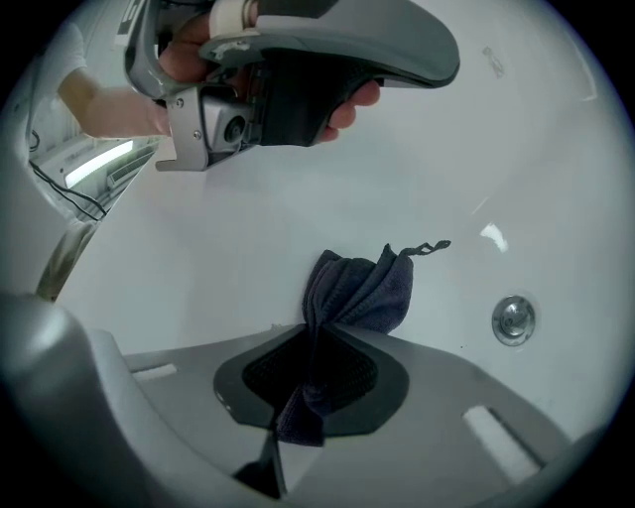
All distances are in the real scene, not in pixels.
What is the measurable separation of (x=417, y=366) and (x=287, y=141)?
0.464 ft

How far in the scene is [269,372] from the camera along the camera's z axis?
0.205ft

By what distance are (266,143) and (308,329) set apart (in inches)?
5.28

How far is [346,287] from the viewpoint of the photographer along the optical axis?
0.385 feet

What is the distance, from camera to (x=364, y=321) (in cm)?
11.1

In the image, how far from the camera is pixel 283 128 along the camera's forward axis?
0.078 metres

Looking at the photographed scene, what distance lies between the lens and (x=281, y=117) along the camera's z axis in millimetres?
72

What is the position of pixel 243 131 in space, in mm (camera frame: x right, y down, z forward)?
(-46, -75, 72)

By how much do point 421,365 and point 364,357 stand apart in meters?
0.026

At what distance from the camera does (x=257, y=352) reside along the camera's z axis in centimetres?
6.2

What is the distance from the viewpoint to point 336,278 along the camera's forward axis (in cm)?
12.0

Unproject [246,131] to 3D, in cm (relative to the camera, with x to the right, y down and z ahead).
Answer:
(-4.7, -7.9, 7.7)

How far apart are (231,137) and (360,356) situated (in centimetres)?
13.9

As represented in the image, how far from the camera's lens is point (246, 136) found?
0.264 feet
